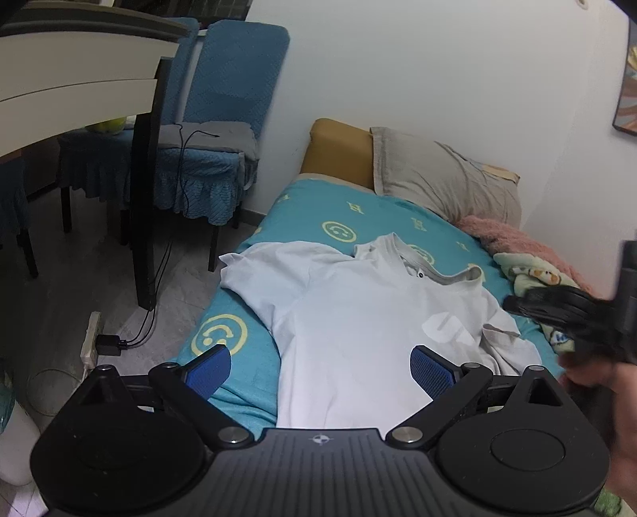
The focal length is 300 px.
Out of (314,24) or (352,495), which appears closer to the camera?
(352,495)

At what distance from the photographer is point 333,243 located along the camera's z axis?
1.842 feet

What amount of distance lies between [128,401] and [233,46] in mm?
1261

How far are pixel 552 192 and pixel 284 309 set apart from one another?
137.7 centimetres

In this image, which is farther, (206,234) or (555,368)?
(206,234)

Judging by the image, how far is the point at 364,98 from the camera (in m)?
0.99

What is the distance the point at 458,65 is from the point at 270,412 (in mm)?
1285

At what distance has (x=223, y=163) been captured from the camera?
0.78 metres

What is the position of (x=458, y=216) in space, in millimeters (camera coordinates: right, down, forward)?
(490, -217, 967)

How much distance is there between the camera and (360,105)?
1.01m

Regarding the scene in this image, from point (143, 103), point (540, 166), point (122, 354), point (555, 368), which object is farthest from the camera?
point (540, 166)

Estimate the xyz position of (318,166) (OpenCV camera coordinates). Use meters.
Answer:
(-0.012, -0.396, 1.013)

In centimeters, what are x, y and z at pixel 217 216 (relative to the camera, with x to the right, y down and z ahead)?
(-31.8, -18.5, 86.1)

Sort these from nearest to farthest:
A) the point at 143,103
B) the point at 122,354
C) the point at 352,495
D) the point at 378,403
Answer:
the point at 352,495
the point at 378,403
the point at 143,103
the point at 122,354

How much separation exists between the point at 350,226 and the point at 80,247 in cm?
100.1

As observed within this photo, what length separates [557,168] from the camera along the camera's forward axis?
993 mm

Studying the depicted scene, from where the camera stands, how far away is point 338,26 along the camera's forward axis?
0.83 metres

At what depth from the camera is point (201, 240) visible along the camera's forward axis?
1104 mm

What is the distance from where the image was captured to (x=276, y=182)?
1.21 meters

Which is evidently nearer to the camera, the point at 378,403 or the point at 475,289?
the point at 378,403

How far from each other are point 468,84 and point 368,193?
68.4 centimetres

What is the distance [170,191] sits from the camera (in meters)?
0.80

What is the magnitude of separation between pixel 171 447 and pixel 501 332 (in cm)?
47.8
